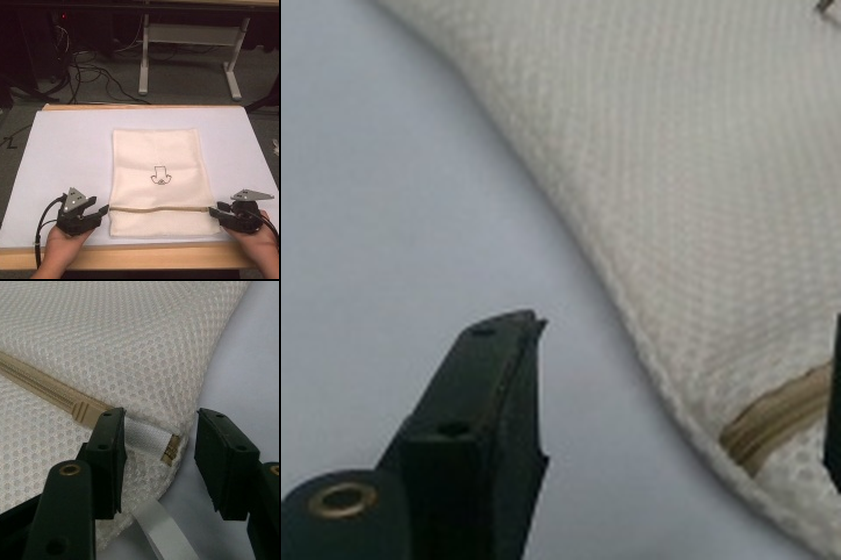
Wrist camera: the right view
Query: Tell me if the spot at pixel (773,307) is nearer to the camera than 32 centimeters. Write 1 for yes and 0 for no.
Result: 1
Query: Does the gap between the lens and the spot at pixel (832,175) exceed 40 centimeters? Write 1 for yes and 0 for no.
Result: 0
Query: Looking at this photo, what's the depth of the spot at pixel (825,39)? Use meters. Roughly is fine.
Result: Estimated at 0.25 meters.
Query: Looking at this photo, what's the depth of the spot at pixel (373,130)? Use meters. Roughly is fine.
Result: It's roughly 0.22 meters from the lens.
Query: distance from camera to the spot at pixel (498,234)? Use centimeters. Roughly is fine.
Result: Approximately 20 centimeters.
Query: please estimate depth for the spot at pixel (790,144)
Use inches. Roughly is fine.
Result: 9 inches or so.
